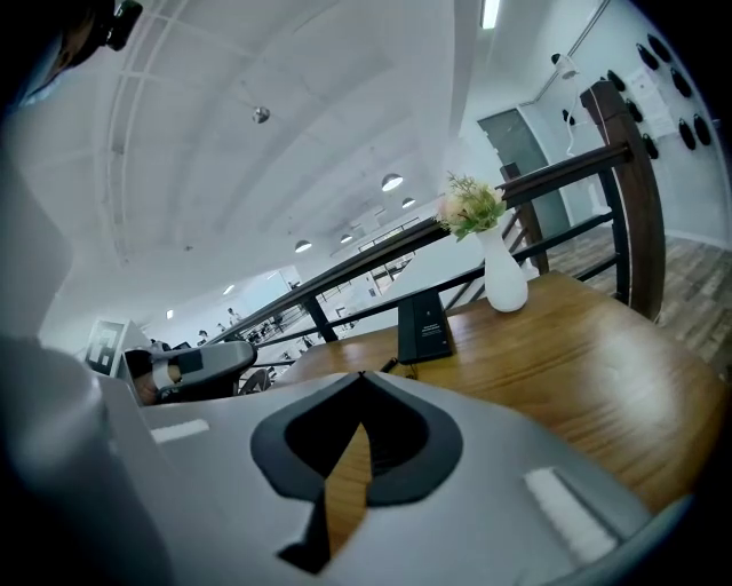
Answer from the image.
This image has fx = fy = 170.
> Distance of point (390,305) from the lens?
About 0.84 m.
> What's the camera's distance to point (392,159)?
About 3.76 m.
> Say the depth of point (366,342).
About 0.72 m.
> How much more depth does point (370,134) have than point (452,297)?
About 1.25 m.
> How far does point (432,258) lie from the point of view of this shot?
About 2.12 m.
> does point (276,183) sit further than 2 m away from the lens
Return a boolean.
True
